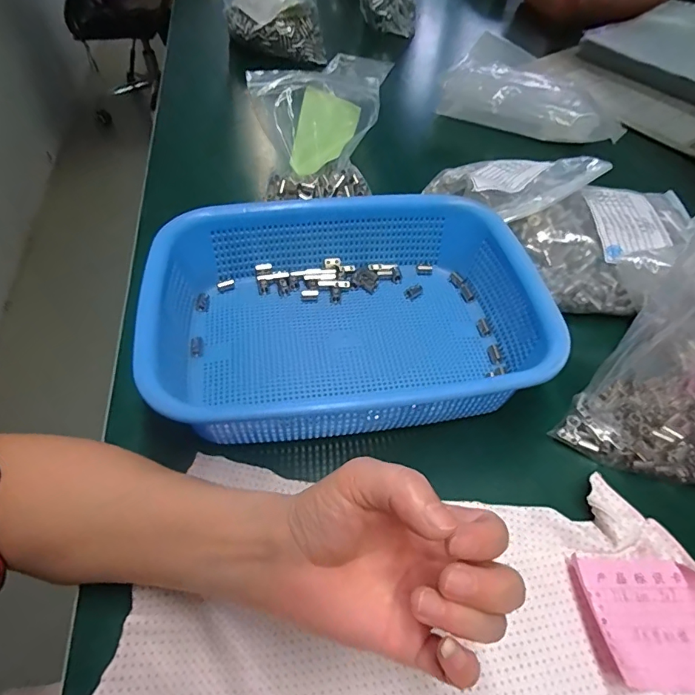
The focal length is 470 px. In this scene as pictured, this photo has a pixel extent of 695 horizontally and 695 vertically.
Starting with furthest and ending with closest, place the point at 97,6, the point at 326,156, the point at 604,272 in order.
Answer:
the point at 97,6
the point at 326,156
the point at 604,272

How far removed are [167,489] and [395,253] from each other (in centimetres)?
28.9

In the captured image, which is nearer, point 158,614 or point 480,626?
point 480,626

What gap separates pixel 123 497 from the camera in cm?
25.7

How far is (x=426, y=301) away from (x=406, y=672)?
0.913 feet

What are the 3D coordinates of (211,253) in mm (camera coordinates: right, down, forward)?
(-118, -81, 406)

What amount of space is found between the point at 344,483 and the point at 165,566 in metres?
0.11

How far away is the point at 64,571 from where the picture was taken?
0.25 meters

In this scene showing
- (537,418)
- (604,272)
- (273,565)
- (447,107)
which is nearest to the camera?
(273,565)

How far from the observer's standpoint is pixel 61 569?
0.815ft

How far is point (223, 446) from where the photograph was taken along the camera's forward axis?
0.33m

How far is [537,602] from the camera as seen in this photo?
279 mm

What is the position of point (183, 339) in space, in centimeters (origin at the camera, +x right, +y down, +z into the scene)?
(-12.6, -0.6, 35.8)

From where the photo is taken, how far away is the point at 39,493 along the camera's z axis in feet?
0.84

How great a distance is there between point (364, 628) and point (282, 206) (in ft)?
1.03

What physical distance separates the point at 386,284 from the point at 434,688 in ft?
0.99

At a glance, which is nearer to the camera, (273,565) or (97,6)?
(273,565)

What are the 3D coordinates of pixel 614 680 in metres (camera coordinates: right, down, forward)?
(0.146, 0.182, 0.255)

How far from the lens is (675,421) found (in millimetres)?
347

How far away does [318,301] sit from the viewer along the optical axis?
1.359 ft

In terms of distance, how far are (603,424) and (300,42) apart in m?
0.72

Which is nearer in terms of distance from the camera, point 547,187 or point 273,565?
point 273,565

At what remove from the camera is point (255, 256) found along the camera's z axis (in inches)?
16.60
